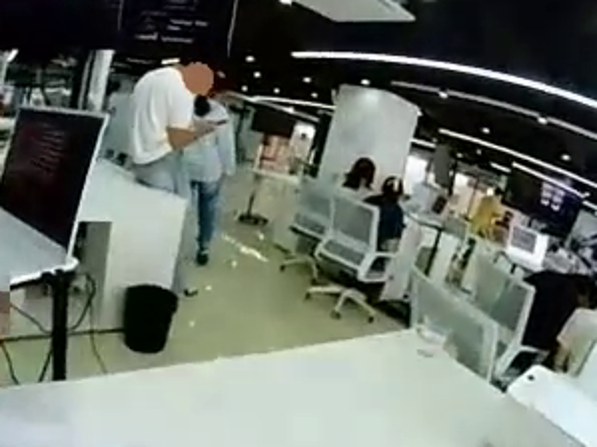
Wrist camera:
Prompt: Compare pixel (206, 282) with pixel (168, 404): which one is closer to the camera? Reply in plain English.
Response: pixel (168, 404)

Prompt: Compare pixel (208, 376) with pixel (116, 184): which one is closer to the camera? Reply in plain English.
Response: pixel (208, 376)

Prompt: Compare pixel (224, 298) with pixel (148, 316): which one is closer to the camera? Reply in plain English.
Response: pixel (148, 316)

